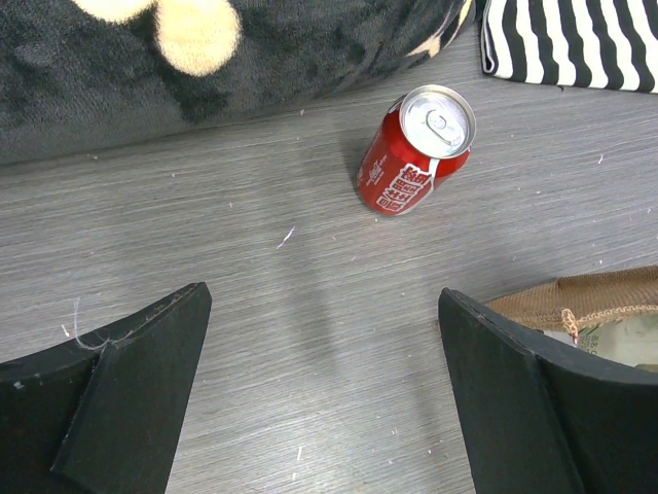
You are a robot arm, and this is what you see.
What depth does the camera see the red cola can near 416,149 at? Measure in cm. It's 26.1cm away.
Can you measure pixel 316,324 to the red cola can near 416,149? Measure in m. Best guess: 0.164m.
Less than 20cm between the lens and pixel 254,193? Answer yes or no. No.
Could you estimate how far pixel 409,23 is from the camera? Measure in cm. 27.3cm from the camera.
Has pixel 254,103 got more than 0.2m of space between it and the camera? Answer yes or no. Yes.
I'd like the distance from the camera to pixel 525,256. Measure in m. Its depth is about 0.382m.
